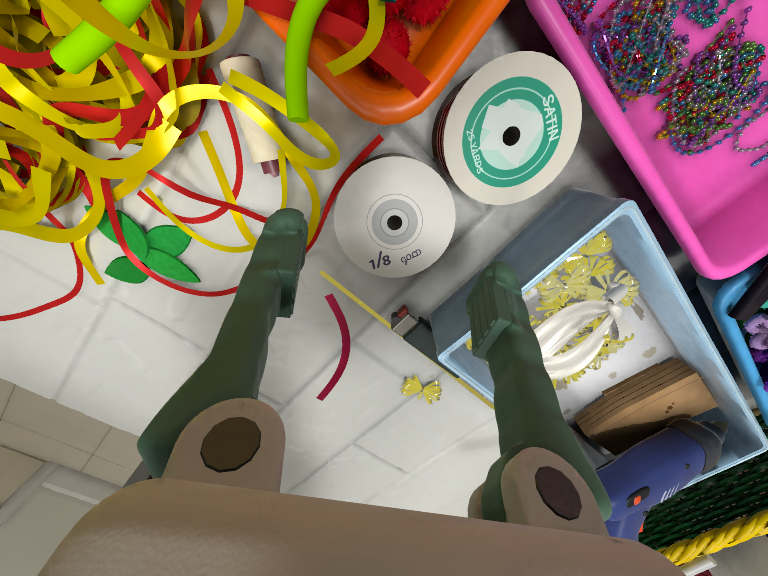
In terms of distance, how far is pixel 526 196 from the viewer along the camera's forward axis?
0.472ft

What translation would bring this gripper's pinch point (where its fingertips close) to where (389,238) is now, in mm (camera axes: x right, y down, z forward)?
(-1, -15, 20)

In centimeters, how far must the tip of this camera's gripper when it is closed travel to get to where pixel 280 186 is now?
9.2

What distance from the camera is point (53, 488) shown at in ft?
4.740

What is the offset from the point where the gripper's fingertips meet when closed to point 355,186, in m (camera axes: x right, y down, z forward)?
(-0.018, -0.039, 0.008)

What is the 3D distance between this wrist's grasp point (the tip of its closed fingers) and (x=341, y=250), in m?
0.070

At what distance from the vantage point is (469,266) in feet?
0.658

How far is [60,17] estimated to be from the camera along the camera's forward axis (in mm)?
126

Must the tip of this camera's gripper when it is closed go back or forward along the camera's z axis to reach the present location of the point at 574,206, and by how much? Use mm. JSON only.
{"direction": "forward", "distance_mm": 26}

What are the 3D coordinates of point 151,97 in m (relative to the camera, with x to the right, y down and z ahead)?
(-0.105, -0.086, 0.132)

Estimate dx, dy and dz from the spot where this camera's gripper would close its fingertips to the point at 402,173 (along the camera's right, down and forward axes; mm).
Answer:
(5, -44, 5)

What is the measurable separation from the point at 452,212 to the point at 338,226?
0.194 feet

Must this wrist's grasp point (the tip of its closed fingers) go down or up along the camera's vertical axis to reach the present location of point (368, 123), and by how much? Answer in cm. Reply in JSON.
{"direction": "up", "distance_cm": 8.0}

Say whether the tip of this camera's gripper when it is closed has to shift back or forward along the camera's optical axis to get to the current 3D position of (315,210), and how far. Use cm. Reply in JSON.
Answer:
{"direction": "forward", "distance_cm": 4.6}

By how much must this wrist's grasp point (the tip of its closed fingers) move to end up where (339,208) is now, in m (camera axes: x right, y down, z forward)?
(-0.027, -0.029, 0.013)

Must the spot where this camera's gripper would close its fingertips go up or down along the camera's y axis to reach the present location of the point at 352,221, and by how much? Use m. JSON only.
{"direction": "up", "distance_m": 0.023}

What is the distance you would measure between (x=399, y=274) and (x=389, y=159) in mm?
60

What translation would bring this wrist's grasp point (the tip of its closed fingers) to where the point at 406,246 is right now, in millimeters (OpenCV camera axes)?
(8, -11, 22)

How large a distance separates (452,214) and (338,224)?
0.193 feet

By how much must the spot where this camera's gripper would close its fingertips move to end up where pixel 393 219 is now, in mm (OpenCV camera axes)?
(1, -30, 38)
